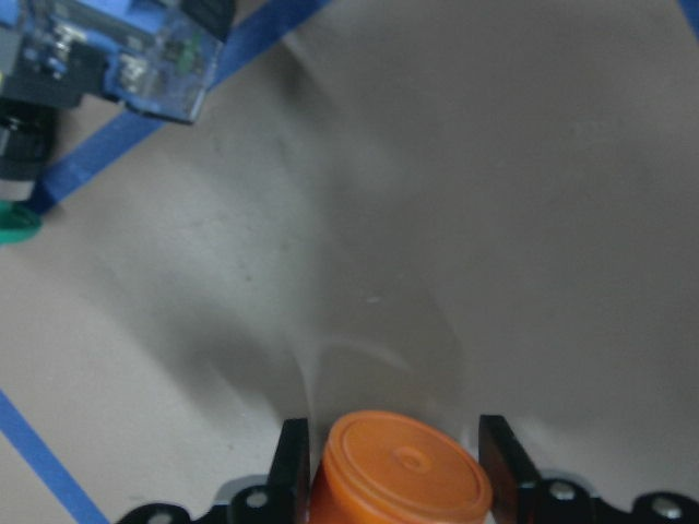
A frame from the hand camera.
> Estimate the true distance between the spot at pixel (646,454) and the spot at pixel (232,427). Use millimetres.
133 millimetres
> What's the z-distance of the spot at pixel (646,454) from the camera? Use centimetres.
16.2 centimetres
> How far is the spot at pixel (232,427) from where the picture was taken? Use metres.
0.163 metres
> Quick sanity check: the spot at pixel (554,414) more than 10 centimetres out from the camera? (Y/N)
Y
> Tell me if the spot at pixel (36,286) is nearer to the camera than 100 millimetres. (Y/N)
N
